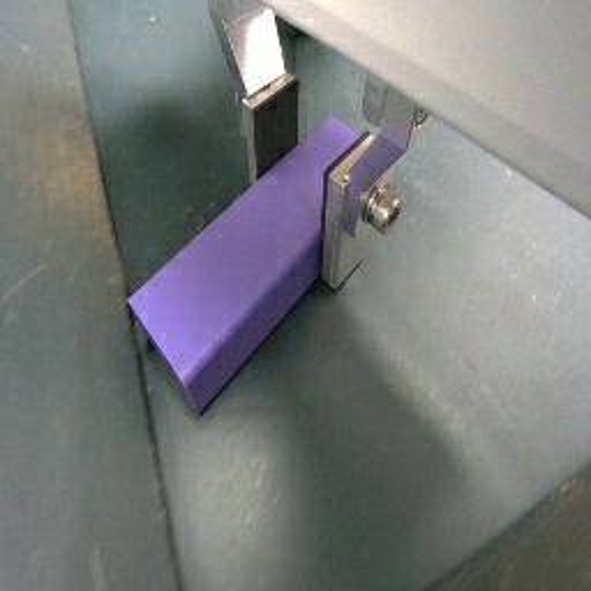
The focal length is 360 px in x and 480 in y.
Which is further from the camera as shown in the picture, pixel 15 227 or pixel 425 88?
pixel 15 227

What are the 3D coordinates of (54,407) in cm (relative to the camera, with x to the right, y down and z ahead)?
(-6.1, 2.2, 9.3)

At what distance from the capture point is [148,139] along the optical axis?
180 mm

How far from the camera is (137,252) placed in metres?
0.15

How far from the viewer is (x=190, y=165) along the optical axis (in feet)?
0.56

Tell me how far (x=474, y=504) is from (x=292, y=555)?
2.24 inches

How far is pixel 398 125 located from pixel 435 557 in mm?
97

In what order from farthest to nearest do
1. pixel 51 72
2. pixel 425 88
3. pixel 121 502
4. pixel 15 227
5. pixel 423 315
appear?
pixel 51 72
pixel 423 315
pixel 15 227
pixel 121 502
pixel 425 88

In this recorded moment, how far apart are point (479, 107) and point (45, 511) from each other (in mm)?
109

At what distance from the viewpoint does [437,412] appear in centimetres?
12.1

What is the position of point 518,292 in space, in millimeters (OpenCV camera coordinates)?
(91, -1, 141)

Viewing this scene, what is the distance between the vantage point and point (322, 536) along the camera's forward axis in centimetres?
10.6

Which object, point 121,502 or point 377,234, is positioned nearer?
point 121,502

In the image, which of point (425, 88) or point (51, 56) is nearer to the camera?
point (425, 88)

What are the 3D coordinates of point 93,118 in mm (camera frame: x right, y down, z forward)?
(-103, -70, 188)

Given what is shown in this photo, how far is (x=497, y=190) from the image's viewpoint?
16.4cm

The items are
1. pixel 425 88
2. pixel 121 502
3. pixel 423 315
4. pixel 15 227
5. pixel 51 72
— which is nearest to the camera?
pixel 425 88

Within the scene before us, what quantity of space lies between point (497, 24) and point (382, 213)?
0.210 feet

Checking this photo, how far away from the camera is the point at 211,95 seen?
0.19 meters

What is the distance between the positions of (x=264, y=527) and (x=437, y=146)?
15.1 centimetres

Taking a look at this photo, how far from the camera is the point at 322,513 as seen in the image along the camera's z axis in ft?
0.36

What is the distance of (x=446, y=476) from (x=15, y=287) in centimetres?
13.7

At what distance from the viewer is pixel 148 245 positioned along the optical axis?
152 mm
